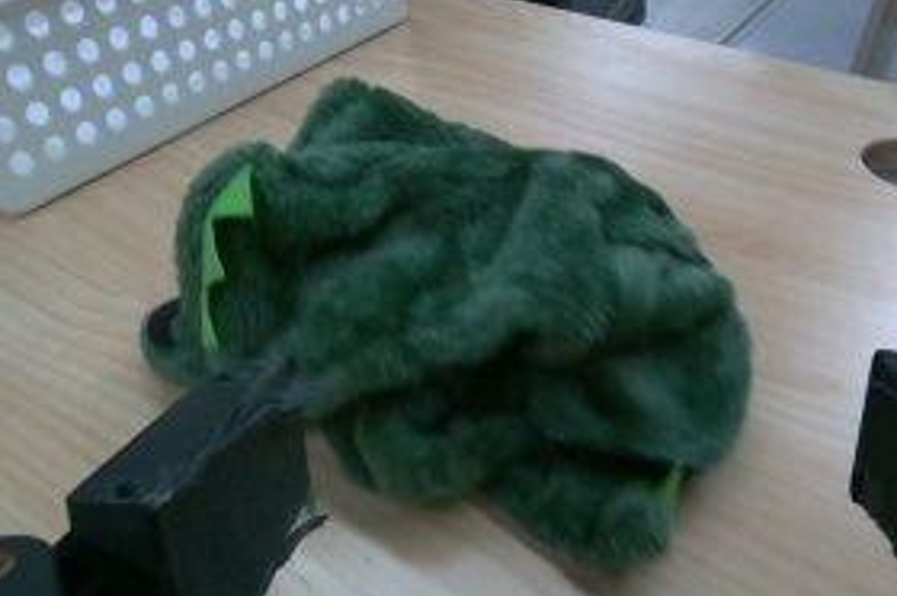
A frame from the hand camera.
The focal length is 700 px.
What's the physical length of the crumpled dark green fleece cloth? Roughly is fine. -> 166 mm
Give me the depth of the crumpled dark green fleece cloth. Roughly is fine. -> 182 mm
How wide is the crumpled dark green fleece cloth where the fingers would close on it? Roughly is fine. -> 106 mm
